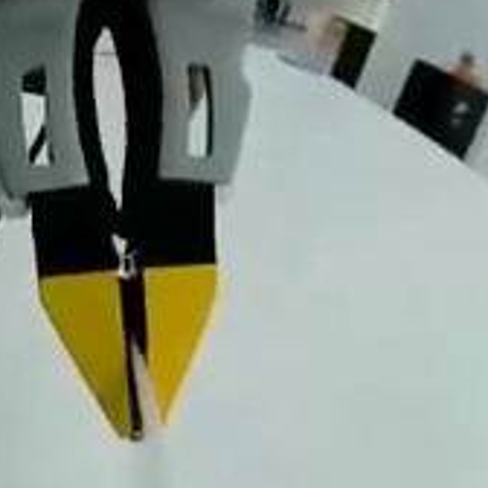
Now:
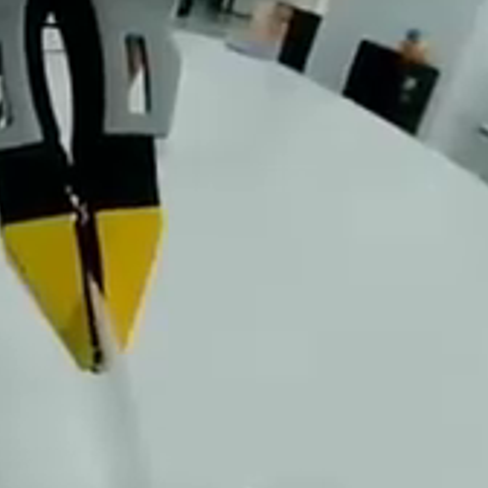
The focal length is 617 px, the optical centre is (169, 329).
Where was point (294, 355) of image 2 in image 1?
[332, 390]
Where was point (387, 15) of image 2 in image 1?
[442, 37]
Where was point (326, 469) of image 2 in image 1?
out of view
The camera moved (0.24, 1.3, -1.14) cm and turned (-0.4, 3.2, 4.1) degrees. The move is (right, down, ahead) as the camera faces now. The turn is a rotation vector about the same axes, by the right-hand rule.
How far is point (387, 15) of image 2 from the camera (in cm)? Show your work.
In image 1: (442, 37)
Lens distortion: too large to triangulate
Depth by eye ≈ 252.5 cm
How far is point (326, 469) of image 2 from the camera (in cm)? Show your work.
In image 1: out of view, so can't triangulate
Depth by eye ≈ 34.0 cm
